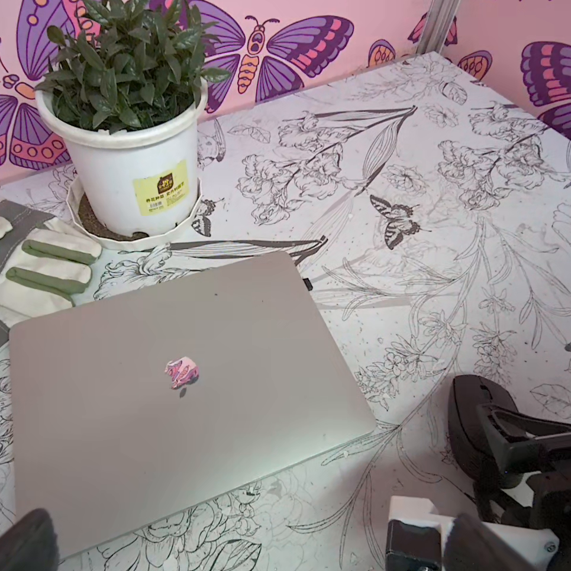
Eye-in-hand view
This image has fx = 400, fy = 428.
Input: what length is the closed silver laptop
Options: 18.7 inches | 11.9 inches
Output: 11.9 inches
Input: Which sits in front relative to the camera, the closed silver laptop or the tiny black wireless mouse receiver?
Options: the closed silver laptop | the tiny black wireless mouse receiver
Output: the closed silver laptop
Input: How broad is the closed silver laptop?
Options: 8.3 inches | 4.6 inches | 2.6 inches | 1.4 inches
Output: 8.3 inches
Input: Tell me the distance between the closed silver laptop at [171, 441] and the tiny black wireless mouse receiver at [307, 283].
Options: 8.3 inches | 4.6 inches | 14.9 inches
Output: 8.3 inches
